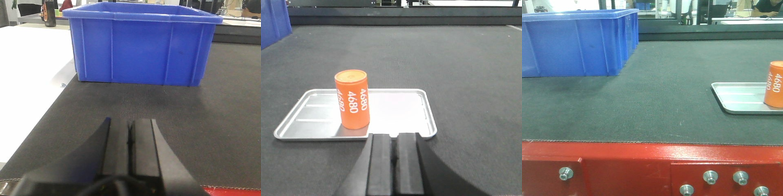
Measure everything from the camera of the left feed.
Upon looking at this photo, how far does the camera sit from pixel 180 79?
1.661 feet

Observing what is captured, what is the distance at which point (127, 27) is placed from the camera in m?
0.45

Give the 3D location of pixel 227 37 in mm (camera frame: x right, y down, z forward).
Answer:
(516, -260, 1031)

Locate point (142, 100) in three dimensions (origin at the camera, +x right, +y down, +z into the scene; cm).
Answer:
(3.6, 2.4, 44.0)

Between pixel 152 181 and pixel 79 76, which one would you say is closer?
pixel 152 181

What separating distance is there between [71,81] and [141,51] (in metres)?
0.19

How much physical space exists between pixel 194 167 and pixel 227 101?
0.786 feet

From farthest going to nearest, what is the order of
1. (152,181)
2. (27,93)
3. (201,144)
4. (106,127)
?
(27,93) > (201,144) > (106,127) > (152,181)

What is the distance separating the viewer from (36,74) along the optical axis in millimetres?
565

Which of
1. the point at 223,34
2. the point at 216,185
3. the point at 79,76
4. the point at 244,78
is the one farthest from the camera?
the point at 223,34

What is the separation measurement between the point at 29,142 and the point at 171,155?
11.00 inches

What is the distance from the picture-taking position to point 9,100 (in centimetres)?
43.2

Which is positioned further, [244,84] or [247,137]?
[244,84]

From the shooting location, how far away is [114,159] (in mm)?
81

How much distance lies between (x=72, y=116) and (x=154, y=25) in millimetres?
261

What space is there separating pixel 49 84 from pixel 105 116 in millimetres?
207

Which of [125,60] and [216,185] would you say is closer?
[216,185]

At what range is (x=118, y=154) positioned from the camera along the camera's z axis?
0.08m

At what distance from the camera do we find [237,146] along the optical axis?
314 mm

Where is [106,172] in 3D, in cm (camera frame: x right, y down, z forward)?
(-0.7, 3.0, 7.3)

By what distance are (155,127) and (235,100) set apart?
0.42 m

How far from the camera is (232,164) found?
0.28 metres

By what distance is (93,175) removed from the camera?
65mm
